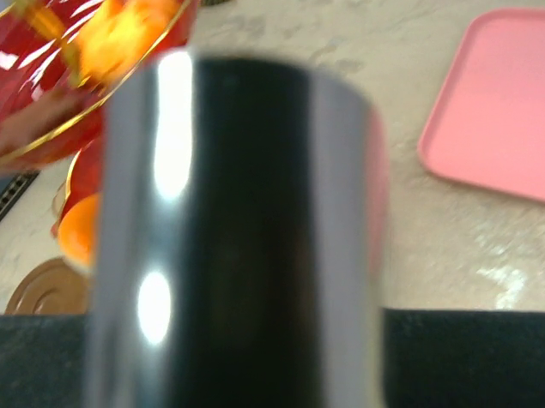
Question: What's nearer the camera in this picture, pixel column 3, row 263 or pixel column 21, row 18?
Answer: Pixel column 21, row 18

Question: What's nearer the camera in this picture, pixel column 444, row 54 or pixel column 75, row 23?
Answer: Pixel column 75, row 23

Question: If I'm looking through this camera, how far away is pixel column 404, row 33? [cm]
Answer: Approximately 44.0 cm

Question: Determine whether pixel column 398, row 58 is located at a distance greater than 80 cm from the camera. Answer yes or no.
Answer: No

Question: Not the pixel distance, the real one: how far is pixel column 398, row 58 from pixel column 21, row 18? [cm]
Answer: Approximately 36.2 cm

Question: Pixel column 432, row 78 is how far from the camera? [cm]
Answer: Approximately 39.7 cm

